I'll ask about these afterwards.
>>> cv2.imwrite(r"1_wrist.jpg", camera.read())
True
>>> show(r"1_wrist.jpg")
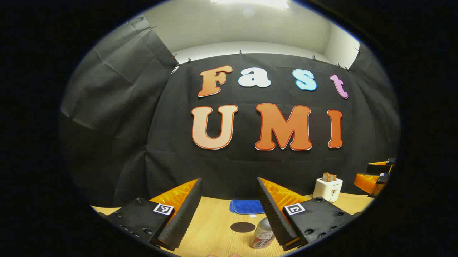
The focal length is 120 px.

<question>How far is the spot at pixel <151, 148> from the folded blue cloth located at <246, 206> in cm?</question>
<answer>Roughly 77.2 cm</answer>
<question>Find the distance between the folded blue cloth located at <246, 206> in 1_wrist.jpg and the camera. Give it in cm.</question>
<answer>Roughly 44.5 cm</answer>
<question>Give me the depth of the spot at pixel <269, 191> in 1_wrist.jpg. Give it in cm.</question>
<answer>Roughly 10.2 cm</answer>
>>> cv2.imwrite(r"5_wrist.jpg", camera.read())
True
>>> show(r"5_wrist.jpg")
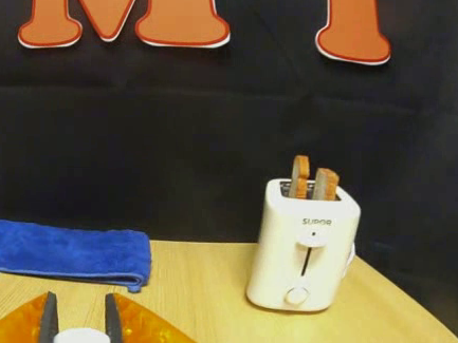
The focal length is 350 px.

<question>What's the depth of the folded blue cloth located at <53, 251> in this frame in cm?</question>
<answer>Roughly 46.1 cm</answer>
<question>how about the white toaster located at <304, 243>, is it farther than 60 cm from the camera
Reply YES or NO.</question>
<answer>NO</answer>
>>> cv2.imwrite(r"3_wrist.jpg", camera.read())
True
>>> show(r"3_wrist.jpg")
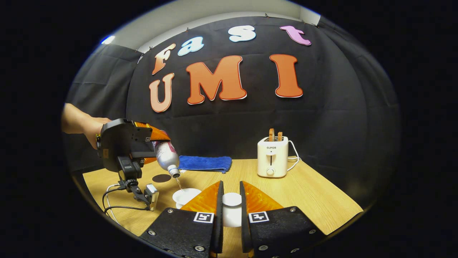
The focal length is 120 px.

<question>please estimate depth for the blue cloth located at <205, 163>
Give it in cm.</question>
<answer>Roughly 59.3 cm</answer>
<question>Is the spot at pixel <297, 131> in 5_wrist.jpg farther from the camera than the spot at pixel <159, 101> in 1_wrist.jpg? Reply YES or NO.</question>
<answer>NO</answer>
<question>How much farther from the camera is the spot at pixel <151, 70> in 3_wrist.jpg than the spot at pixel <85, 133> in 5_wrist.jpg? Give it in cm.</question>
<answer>16.9 cm</answer>
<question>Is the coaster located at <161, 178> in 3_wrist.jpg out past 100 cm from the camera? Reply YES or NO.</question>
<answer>NO</answer>
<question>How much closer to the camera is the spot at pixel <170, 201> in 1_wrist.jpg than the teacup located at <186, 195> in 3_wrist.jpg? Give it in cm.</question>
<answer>16.3 cm</answer>
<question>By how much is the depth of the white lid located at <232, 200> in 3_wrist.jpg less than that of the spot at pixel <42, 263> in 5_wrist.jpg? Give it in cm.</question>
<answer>32.5 cm</answer>
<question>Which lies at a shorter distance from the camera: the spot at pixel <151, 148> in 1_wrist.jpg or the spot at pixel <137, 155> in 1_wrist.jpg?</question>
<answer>The spot at pixel <137, 155> in 1_wrist.jpg</answer>
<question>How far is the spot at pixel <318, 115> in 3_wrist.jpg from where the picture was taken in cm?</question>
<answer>Roughly 46.6 cm</answer>
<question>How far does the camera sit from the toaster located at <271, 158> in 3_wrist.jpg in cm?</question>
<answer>Roughly 38.0 cm</answer>
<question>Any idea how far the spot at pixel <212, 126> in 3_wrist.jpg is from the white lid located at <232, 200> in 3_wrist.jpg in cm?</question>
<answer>Roughly 56.8 cm</answer>
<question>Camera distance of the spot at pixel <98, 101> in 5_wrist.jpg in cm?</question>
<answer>Roughly 50.9 cm</answer>
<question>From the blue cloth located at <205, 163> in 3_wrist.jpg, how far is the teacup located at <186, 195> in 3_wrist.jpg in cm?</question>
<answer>Roughly 35.4 cm</answer>
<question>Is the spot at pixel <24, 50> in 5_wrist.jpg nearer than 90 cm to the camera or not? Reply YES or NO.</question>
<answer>YES</answer>
